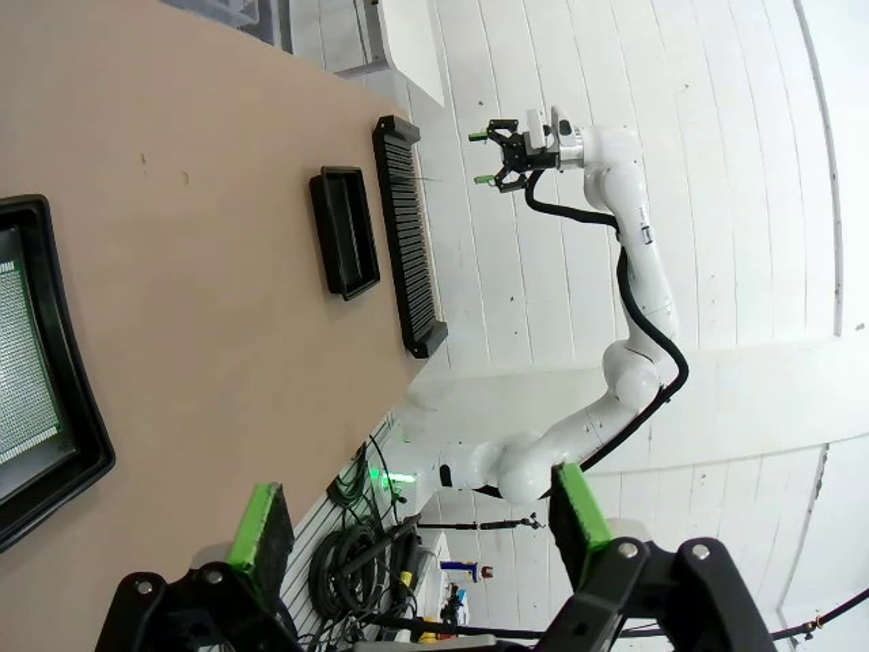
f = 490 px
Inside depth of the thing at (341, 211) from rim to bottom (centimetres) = 2.6
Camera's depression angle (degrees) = 16
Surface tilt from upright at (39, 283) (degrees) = 10
